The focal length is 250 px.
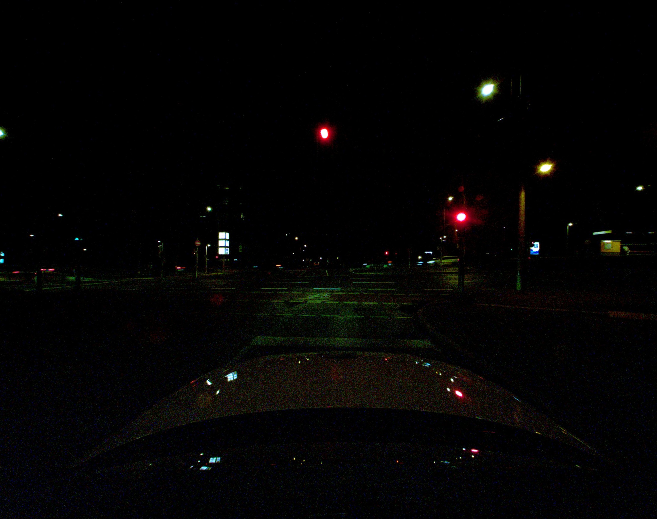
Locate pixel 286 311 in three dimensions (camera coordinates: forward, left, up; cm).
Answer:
(753, 143, -161)

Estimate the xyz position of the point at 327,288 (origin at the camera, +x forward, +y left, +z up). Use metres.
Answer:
(13.74, 0.29, -1.65)

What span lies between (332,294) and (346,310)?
3.33 meters

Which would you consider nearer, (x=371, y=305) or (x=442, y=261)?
(x=371, y=305)

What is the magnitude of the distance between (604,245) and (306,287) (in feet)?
134

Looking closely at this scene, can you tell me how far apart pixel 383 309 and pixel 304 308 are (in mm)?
2542

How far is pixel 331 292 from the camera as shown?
11842 millimetres

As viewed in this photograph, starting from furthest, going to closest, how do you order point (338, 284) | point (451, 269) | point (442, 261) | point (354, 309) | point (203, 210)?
point (203, 210), point (442, 261), point (451, 269), point (338, 284), point (354, 309)

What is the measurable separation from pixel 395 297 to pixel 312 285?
6.12 metres

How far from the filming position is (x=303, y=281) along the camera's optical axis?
58.2ft

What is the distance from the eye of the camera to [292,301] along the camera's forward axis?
30.1ft

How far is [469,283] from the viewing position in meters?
15.1

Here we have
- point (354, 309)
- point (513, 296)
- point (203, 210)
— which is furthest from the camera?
point (203, 210)

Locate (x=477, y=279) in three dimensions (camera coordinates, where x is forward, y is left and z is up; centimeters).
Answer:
(1748, -1026, -147)

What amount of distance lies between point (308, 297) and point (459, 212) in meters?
6.50

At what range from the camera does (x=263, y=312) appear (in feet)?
24.2

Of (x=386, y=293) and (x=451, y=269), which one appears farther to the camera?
(x=451, y=269)

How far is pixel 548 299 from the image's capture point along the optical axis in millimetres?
8286

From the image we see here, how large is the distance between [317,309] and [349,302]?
1620 mm

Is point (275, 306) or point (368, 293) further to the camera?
point (368, 293)

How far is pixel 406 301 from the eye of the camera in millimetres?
9360

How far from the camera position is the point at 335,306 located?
8406 mm

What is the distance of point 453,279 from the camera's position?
17.5m
